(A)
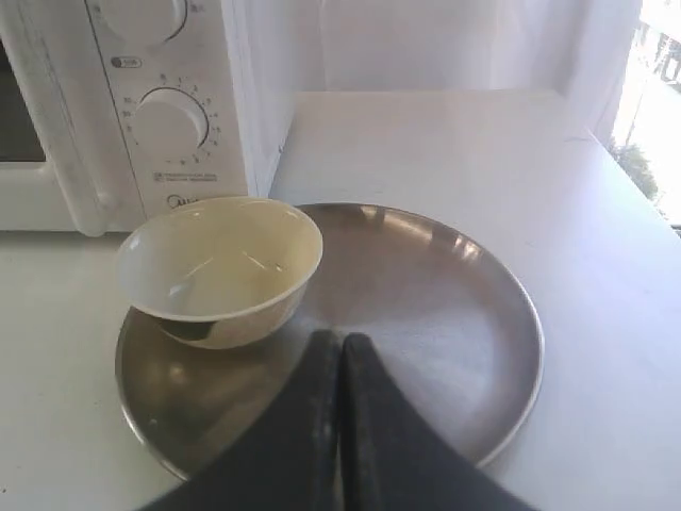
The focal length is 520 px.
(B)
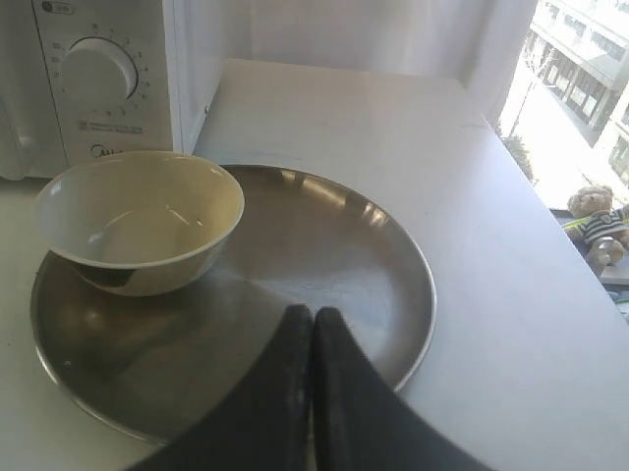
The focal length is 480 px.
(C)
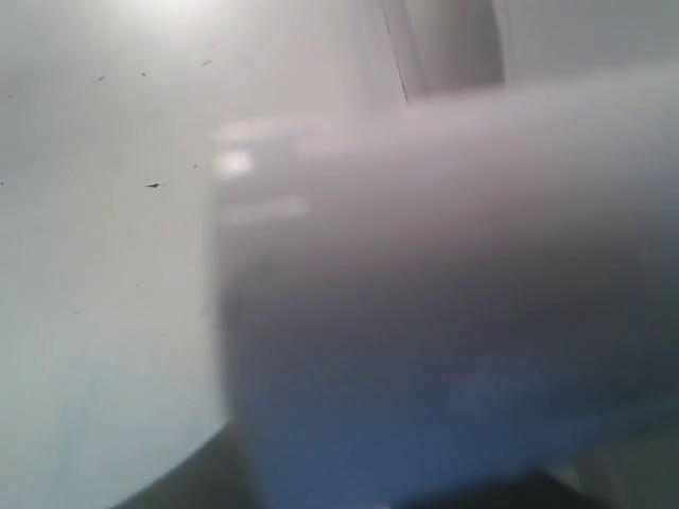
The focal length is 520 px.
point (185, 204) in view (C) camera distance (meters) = 0.319
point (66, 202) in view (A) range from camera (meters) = 0.370
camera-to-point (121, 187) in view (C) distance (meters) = 0.332
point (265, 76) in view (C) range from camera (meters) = 0.365
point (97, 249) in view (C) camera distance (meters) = 0.312
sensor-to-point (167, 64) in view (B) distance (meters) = 0.339
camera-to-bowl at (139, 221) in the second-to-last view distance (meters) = 0.363
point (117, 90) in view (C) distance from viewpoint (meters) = 0.376
